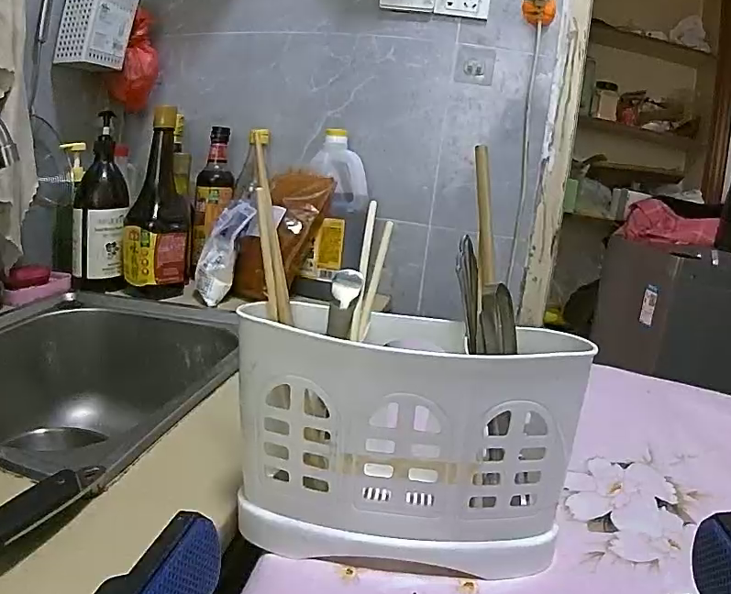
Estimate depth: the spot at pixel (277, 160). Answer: 0.906 m
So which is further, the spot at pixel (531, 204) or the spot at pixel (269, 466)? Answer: the spot at pixel (531, 204)
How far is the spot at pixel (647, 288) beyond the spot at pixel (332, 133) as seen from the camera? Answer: 0.448 m
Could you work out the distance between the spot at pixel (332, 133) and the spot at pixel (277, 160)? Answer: 0.129 m
